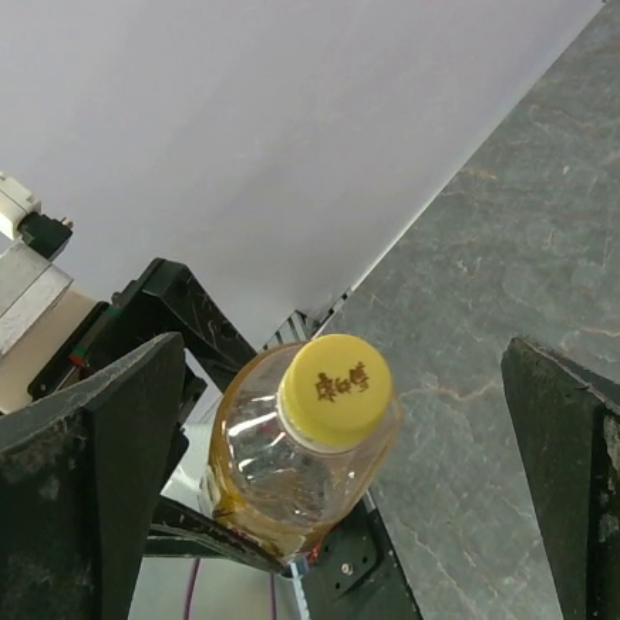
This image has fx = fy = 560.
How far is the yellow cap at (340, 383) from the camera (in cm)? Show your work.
Actual size ≈ 3.1 cm
Opposite edges: (306, 437), (367, 342)
Size in the image = √((367 - 306)² + (437 - 342)²) = 113 px
Depth = focal length · actual size / size in the image = 560 · 3.1 / 113 = 15.4 cm
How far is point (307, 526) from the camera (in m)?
0.19
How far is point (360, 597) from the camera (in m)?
0.51
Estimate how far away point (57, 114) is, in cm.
61.4
